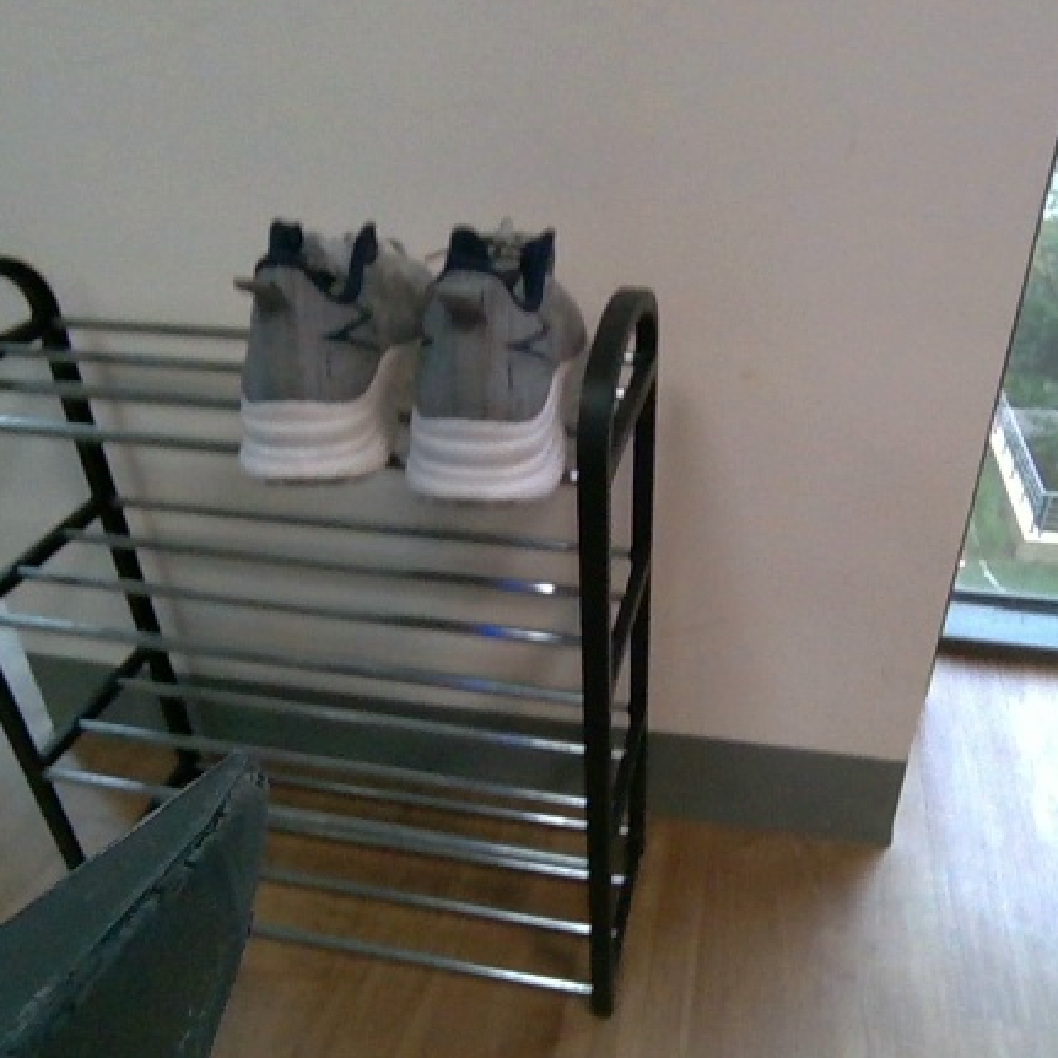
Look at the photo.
<question>Relative to the white sole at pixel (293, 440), is the camera's pointing error a rightward one?</question>
<answer>Yes</answer>
<question>A card covers exactly one half of the image, left or right. Which half must it be if the white sole is showing?</question>
<answer>Right</answer>
